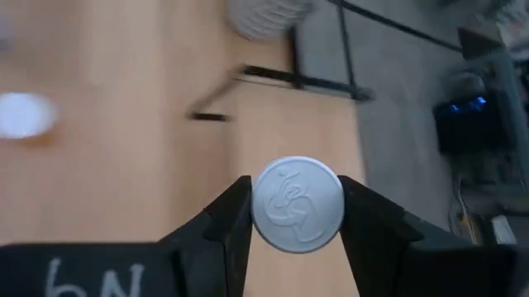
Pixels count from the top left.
Determine the physical width of the white cap @ (298,202). Measure in centimeters. A rough figure will do. Return JSON. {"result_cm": 3}
Depth estimate for the white cap @ (298,202), please. Measure in centimeters. A rough figure will do. Return JSON. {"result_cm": 9}
